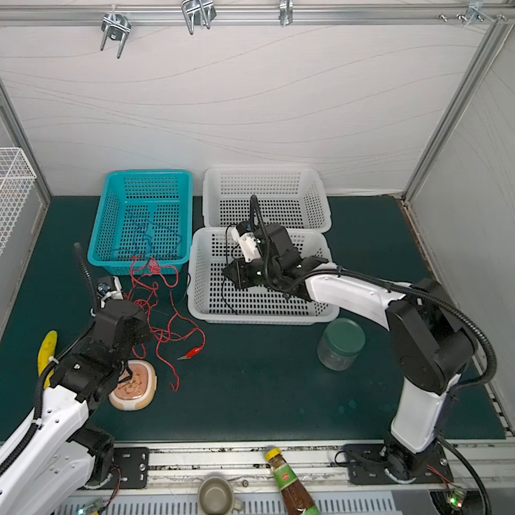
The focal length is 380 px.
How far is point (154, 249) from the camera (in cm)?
110.9
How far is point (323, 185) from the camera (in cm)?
114.4
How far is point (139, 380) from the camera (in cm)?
84.0
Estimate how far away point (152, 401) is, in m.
0.82
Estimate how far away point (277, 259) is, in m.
0.74
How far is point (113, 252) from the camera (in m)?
1.09
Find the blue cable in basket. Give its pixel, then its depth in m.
(156, 237), 1.134 m
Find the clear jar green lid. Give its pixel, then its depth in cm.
(341, 343), 81.5 cm
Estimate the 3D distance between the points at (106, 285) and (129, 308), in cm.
10.4
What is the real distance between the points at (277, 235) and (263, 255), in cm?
5.6
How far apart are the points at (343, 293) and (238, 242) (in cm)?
29.9
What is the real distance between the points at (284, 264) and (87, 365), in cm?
39.2
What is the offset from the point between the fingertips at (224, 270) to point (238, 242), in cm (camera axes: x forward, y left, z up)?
-6.9, -3.0, 6.9
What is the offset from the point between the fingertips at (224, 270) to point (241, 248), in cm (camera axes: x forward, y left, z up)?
-7.8, -3.7, 5.7
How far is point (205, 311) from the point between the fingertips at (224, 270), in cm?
12.5
